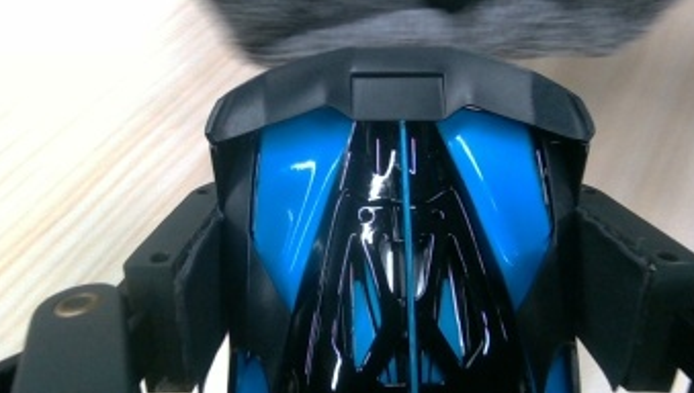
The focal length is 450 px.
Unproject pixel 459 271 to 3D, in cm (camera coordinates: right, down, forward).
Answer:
(1.9, 1.2, 7.5)

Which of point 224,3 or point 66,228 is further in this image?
point 66,228

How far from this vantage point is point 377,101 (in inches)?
2.88

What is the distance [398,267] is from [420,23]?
0.081m

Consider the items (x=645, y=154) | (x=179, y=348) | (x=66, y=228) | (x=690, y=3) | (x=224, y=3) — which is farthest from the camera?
(x=690, y=3)

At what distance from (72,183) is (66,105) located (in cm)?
3.8

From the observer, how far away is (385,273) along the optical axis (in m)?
0.074

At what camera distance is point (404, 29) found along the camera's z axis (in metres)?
0.126

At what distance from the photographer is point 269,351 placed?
7.2 cm

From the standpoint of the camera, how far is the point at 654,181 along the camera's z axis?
0.617 ft

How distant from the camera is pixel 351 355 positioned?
0.073m

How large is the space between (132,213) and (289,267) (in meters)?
0.122

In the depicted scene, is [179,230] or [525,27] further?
[525,27]

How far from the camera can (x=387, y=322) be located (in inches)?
2.89

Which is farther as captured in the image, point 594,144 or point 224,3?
point 594,144

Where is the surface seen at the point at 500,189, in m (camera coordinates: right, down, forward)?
(0.026, -0.001, 0.074)

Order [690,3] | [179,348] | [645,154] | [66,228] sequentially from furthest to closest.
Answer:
[690,3]
[645,154]
[66,228]
[179,348]

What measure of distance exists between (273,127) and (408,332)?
0.134 ft

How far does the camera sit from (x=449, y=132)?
0.074m

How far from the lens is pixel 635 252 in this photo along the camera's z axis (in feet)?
0.210

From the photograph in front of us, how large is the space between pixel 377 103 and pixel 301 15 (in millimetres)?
64

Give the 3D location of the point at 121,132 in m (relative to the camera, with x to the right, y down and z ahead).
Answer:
(-0.094, -0.027, 0.184)
